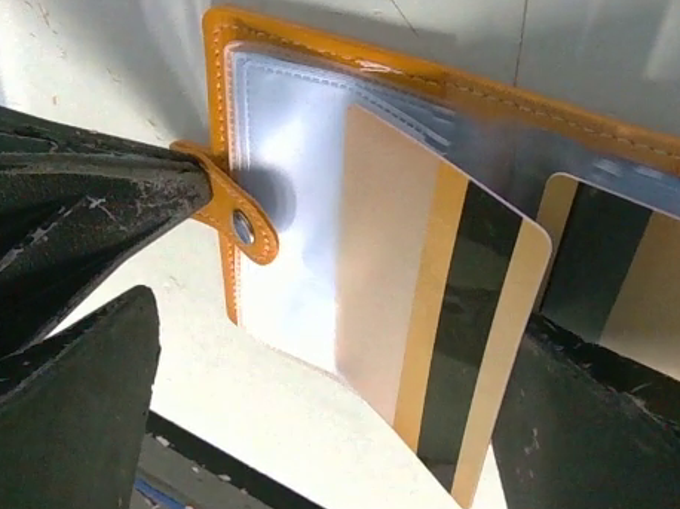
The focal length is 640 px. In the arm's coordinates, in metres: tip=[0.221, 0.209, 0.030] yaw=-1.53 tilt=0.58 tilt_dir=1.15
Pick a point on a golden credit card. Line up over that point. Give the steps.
Golden credit card: pixel (432, 297)
Spot straight below the gripper: (340, 268)
Offset right in the picture ≈ 0.027 m
Offset up in the picture ≈ 0.010 m, after correcting for the viewing angle (in raw pixels, the point is below the landing spot)
Picture right, in the arm's axes = (cos(yaw), sin(yaw)) = (cos(-1.53), sin(-1.53)) = (0.041, -0.999)
Picture up, in the arm's axes = (-sin(yaw), cos(yaw)) = (0.999, 0.041)
Move = offset right × picture right + offset up × picture up = 0.027 × (0.041, -0.999) + 0.010 × (0.999, 0.041) = (0.011, -0.027) m
Target = tip + move = (0.221, 0.209) + (0.011, -0.027) = (0.232, 0.182) m
Length of the move = √(0.011² + (-0.027)²) = 0.029 m
Already lined up (within 0.02 m)? 0.029 ≥ 0.02, so no
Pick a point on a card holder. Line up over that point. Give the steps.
Card holder: pixel (603, 134)
Spot straight below the gripper: (340, 268)
Offset right in the picture ≈ 0.050 m
Offset up in the picture ≈ 0.048 m
Picture right, in the arm's axes = (cos(yaw), sin(yaw)) = (cos(-1.53), sin(-1.53)) = (0.041, -0.999)
Picture up, in the arm's axes = (-sin(yaw), cos(yaw)) = (0.999, 0.041)
Move = offset right × picture right + offset up × picture up = 0.050 × (0.041, -0.999) + 0.048 × (0.999, 0.041) = (0.050, -0.048) m
Target = tip + move = (0.221, 0.209) + (0.050, -0.048) = (0.271, 0.161) m
Length of the move = √(0.050² + (-0.048)²) = 0.069 m
Already lined up (within 0.02 m)? 0.069 ≥ 0.02, so no
